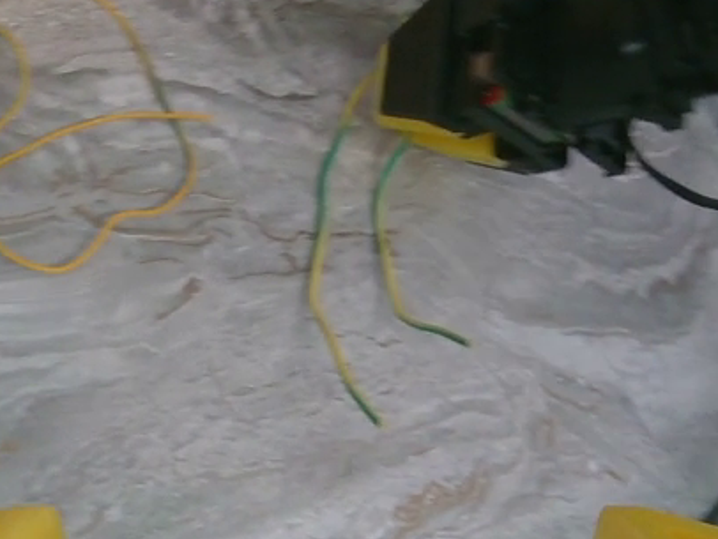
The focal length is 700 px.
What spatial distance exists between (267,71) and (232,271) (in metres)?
0.108

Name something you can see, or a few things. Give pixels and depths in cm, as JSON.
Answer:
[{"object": "table", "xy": [186, 444], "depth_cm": 23.1}]

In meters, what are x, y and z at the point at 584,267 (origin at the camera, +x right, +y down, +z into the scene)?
(0.123, -0.001, 0.386)

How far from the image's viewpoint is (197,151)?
0.931ft

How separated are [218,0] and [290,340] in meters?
0.169

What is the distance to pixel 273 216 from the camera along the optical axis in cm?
29.1

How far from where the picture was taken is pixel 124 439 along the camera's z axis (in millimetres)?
221

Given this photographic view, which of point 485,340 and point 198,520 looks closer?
point 198,520

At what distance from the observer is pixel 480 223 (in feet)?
1.171

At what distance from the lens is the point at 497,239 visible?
35.9 centimetres

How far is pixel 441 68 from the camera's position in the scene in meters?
0.281

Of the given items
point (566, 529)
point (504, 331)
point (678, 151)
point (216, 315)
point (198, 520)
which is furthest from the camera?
point (678, 151)

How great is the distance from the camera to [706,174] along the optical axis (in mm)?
506

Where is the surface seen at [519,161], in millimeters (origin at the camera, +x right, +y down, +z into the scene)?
(68, -46, 304)

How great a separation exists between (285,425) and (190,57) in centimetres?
16.6

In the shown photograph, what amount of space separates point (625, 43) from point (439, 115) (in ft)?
0.234

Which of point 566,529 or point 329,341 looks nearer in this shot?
point 329,341

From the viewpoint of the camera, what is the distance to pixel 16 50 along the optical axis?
0.259 m
